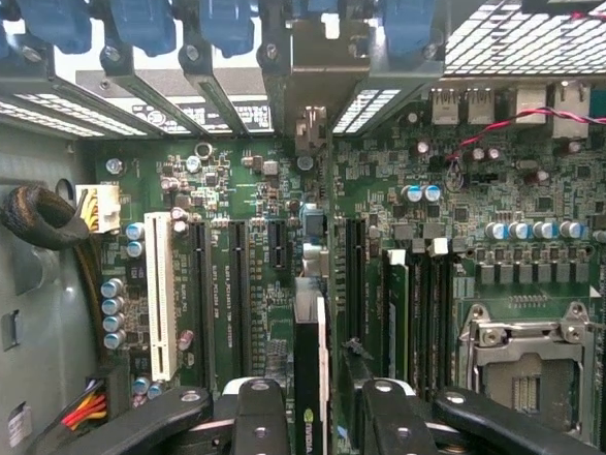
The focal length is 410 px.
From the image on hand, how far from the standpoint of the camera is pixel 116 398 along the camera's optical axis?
0.20 metres

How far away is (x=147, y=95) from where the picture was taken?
12.4cm

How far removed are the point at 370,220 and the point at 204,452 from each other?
0.15m

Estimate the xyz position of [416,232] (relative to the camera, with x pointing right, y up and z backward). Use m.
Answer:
(0.061, -0.002, -0.219)

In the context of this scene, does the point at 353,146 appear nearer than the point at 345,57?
No

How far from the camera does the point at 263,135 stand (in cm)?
21.2

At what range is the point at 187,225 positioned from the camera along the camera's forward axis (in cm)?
20.8

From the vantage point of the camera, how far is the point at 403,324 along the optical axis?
19.4 cm

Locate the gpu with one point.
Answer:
(309, 367)

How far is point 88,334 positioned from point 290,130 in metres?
0.15

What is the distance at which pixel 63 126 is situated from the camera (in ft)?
0.56

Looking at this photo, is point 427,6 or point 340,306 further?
point 340,306

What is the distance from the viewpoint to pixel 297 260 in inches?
8.54

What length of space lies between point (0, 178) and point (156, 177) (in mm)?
72

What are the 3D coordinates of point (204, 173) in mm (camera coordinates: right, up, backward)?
(-52, 28, -213)

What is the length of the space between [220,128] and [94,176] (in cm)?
7.3

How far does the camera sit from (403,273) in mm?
190

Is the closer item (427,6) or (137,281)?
(427,6)
